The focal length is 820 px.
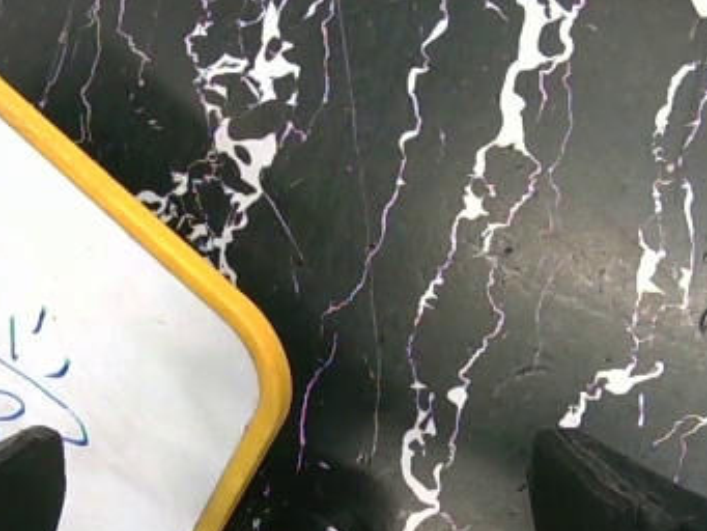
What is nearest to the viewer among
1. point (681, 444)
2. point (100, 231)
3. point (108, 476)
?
point (100, 231)

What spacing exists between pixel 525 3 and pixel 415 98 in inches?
2.02

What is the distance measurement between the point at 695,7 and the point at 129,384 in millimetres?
228

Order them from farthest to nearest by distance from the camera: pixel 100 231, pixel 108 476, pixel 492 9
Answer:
pixel 492 9 > pixel 108 476 > pixel 100 231

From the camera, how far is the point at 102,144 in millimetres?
345

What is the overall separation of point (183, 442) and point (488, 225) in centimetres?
14.8

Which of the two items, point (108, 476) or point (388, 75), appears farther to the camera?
point (388, 75)

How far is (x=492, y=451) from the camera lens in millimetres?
290

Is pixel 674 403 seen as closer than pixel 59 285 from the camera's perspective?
No

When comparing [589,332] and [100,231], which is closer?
[100,231]

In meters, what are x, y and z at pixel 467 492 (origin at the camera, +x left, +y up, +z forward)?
(-0.041, -0.082, 0.290)

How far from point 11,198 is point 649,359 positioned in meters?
0.208

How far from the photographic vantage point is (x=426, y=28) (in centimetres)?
31.5

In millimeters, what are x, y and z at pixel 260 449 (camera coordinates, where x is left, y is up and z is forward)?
(21, -42, 184)

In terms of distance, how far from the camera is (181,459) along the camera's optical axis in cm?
20.3

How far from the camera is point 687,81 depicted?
0.946 ft

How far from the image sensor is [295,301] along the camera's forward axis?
316 mm

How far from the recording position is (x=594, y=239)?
290 millimetres

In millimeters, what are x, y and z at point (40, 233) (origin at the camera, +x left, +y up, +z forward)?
(77, 8, 202)

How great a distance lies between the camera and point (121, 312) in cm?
19.5

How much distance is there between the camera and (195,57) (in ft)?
1.109

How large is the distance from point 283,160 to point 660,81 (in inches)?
5.49

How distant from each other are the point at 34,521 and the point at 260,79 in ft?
0.763
